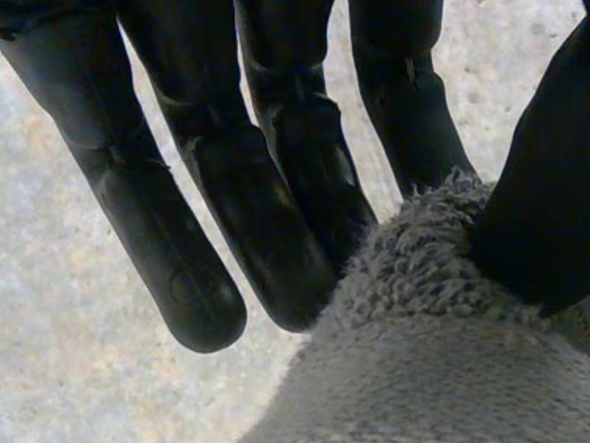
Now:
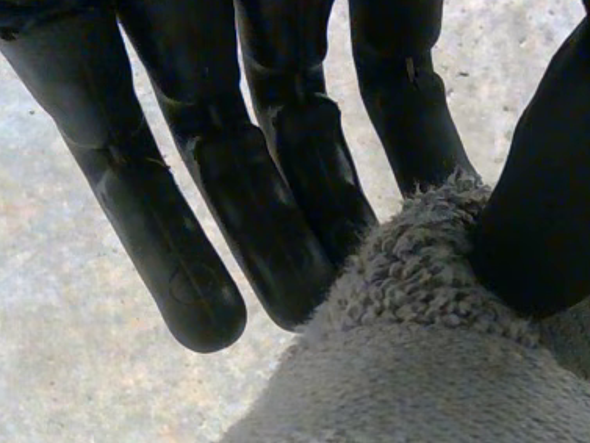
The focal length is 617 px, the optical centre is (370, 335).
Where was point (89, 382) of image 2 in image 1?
[60, 367]
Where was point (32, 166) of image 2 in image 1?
out of view
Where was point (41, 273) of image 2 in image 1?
[1, 258]
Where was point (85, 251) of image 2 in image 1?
[45, 233]
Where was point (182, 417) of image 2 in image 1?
[157, 397]
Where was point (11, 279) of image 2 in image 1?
out of view
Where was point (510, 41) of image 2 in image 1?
[469, 1]
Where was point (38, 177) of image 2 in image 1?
out of view
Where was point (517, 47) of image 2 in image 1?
[476, 7]
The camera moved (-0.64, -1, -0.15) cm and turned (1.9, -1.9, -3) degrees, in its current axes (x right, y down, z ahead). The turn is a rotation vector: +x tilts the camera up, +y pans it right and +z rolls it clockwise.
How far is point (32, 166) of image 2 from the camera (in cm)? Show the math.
In image 1: out of view, so can't triangulate
Depth: about 55.6 cm
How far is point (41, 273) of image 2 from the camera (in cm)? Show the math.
In image 1: (1, 258)
Lens distortion: small
With the camera's turn undone = (1, 258) rotated by (-1.9, 1.9, 3) degrees = (34, 262)
Disparity in y = 262 - 273 = -11 px
Pixels from centre = 262 - 335 = -73 px
Depth = (focal length * move down - pixels from centre * move ahead) / disparity = (617 * (-1) - (-73) * (-0.15)) / (-11) = (-617 - 10.95) / (-11) = -627.95 / (-11) = 57.1 cm
